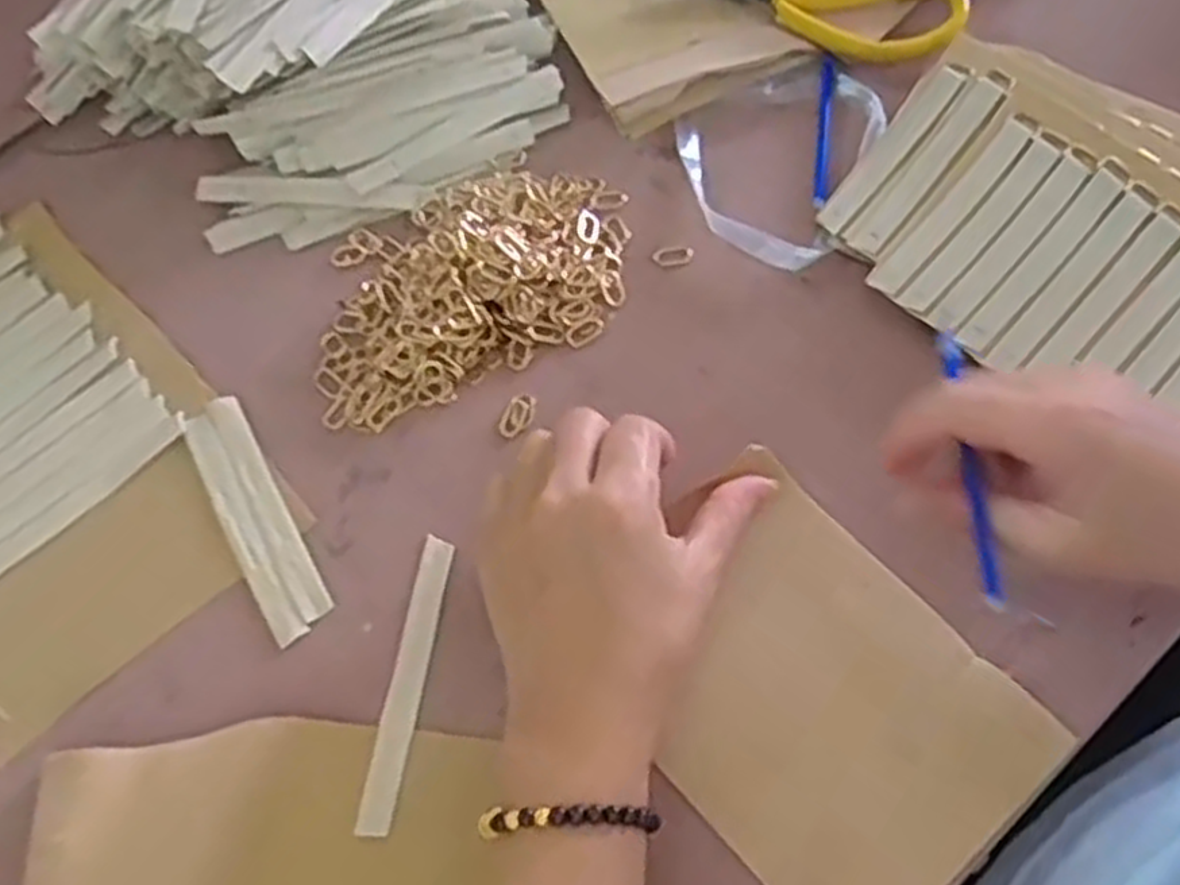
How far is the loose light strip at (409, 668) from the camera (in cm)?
39.9
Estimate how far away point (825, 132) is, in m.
0.497
